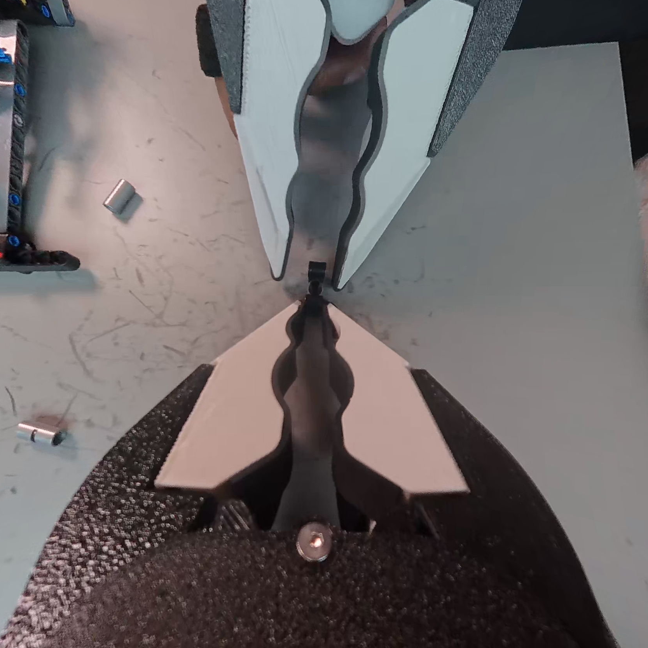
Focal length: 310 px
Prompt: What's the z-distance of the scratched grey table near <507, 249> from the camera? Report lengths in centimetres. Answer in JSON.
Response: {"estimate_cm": 17.1}

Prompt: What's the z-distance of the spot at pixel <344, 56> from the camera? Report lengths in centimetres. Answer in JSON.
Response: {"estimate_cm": 14.8}

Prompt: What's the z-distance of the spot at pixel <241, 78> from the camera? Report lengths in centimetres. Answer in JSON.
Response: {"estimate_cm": 10.6}

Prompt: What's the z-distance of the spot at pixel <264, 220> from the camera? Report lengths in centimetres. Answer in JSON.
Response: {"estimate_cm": 13.2}

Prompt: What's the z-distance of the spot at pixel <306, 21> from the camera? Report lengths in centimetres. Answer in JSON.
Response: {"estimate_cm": 10.0}

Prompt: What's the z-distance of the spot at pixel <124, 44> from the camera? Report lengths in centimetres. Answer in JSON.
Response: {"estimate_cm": 18.7}

